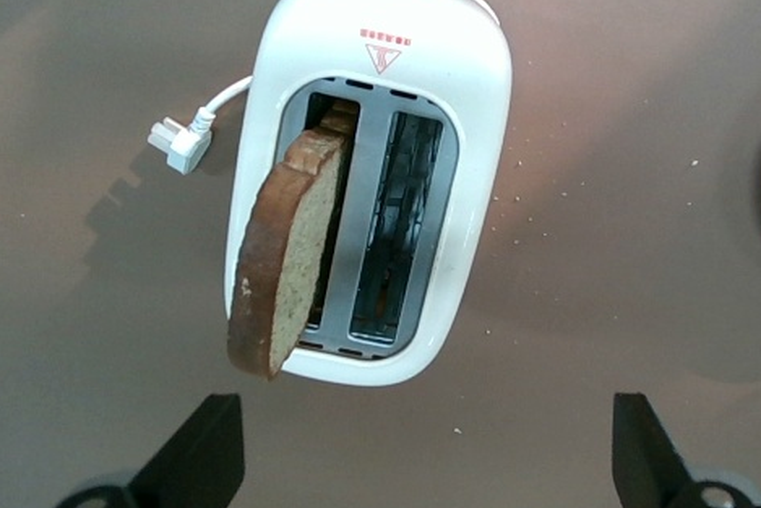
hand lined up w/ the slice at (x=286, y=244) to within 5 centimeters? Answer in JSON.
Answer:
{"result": false}
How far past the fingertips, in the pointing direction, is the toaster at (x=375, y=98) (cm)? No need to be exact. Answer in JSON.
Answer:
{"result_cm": 15}
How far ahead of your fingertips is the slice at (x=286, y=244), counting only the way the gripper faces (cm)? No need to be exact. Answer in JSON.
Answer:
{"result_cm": 9}
